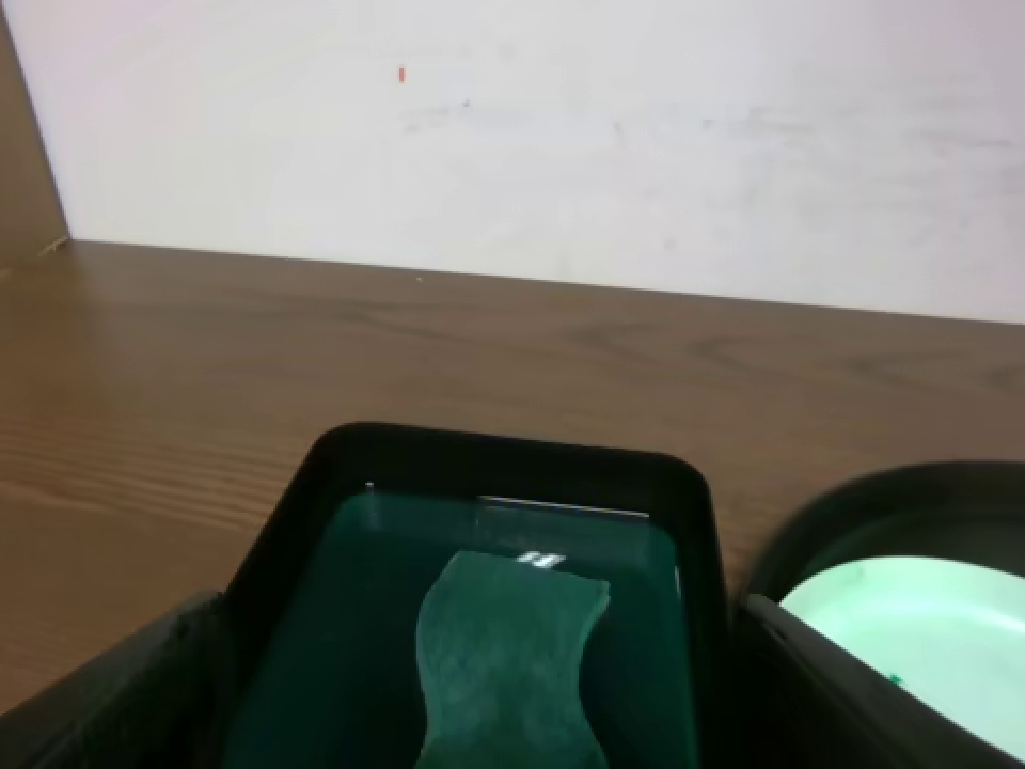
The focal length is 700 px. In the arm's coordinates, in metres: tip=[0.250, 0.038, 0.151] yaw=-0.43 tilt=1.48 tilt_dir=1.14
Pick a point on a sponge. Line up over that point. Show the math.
Sponge: pixel (509, 654)
Where the gripper would land: below the image
Gap right in the image: about 0.013 m
Gap up in the image: about 0.098 m
Image right, in the arm's axes = (cos(yaw), sin(yaw)) = (cos(-0.43), sin(-0.43)) = (0.909, -0.417)
Image up, in the arm's axes = (-sin(yaw), cos(yaw)) = (0.417, 0.909)
Move = gap right * image right + gap up * image up = 0.013 * (0.909, -0.417) + 0.098 * (0.417, 0.909) = (0.053, 0.084) m
Goal = tip + move = (0.250, 0.038) + (0.053, 0.084) = (0.303, 0.122) m
Length of the move = sqrt(0.053^2 + 0.084^2) = 0.099 m
Lined up already (within 0.02 m)? 0.099 >= 0.02, so no
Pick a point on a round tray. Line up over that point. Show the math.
Round tray: pixel (949, 503)
Where the gripper would land: below the image
Gap right in the image: about 0.249 m
Gap up in the image: about 0.211 m
Image right, in the arm's axes = (cos(yaw), sin(yaw)) = (cos(-0.43), sin(-0.43)) = (0.909, -0.417)
Image up, in the arm's axes = (-sin(yaw), cos(yaw)) = (0.417, 0.909)
Move = gap right * image right + gap up * image up = 0.249 * (0.909, -0.417) + 0.211 * (0.417, 0.909) = (0.314, 0.088) m
Goal = tip + move = (0.250, 0.038) + (0.314, 0.088) = (0.564, 0.126) m
Length of the move = sqrt(0.314^2 + 0.088^2) = 0.326 m
Lined up already (within 0.02 m)? 0.326 >= 0.02, so no
